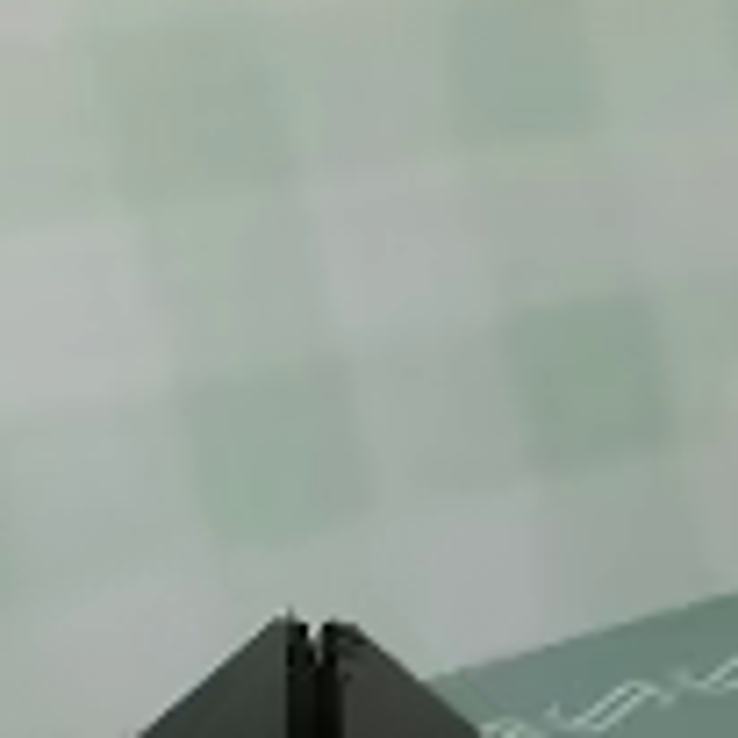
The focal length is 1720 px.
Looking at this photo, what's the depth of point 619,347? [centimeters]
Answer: approx. 40.6 centimeters
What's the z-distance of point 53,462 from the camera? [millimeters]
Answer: approx. 356 millimeters
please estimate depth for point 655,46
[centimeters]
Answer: approx. 41.5 centimeters
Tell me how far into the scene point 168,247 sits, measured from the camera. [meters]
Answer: approx. 0.367 meters
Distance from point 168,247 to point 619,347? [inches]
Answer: approx. 4.4 inches
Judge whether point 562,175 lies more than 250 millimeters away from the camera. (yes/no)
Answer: yes
